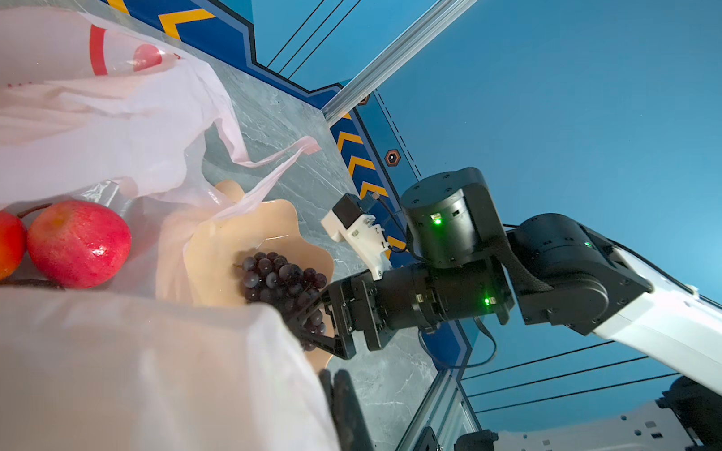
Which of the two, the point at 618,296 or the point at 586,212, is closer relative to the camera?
the point at 618,296

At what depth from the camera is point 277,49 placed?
62.7cm

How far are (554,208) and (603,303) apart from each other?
20.13 inches

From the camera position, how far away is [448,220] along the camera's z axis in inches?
9.71

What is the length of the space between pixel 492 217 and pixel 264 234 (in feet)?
0.931

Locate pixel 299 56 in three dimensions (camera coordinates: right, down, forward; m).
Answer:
(-0.146, -0.365, 0.672)

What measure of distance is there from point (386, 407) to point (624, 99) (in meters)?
0.699

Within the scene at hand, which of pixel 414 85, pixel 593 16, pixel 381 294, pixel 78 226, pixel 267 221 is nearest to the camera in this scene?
pixel 78 226

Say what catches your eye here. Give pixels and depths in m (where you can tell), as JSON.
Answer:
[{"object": "plastic bag", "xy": [101, 395]}, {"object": "apple", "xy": [78, 242], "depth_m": 0.196}]

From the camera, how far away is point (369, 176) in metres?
0.867

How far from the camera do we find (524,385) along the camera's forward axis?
71.3 cm

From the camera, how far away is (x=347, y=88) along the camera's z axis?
850 mm

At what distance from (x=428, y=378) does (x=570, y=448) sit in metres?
0.324

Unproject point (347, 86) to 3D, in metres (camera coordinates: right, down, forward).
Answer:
(-0.044, -0.371, 0.848)

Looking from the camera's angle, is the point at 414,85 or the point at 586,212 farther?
the point at 414,85

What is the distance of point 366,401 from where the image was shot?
479mm

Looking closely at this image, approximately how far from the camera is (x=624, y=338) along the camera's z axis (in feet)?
0.847

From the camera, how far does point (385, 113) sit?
0.842m
